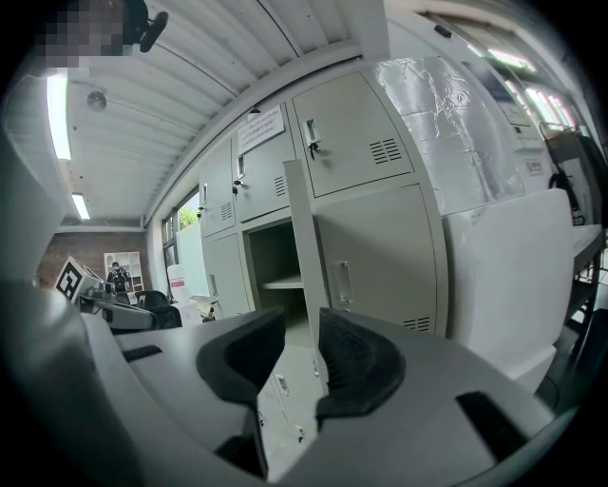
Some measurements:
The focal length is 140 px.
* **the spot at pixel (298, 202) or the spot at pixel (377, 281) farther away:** the spot at pixel (377, 281)
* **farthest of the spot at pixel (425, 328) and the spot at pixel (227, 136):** the spot at pixel (227, 136)
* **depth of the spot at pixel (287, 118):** 41.4 cm
